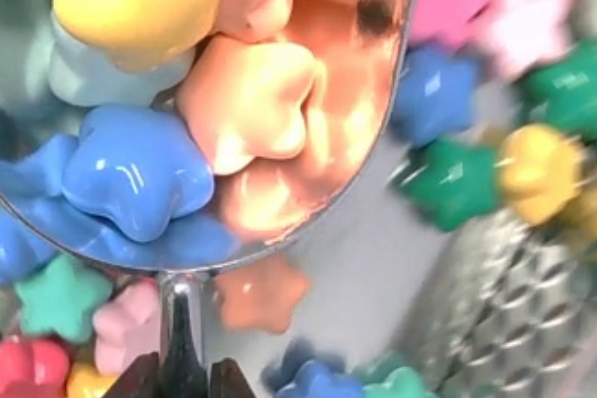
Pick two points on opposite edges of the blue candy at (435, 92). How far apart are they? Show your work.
Real span ≈ 2.1 cm
Edge pixels: (430, 142), (440, 49)
Span in the image = √((440 − 430)² + (142 − 49)²) = 94 px
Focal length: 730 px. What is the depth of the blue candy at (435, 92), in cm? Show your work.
Distance from the camera = focal length × real span / span in the image = 730 × 2.1 / 94 = 16.3 cm
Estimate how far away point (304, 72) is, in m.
0.10
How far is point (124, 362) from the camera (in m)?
0.17
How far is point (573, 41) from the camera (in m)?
0.17
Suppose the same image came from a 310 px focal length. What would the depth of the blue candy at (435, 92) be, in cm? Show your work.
Distance from the camera = focal length × real span / span in the image = 310 × 2.1 / 94 = 6.9 cm
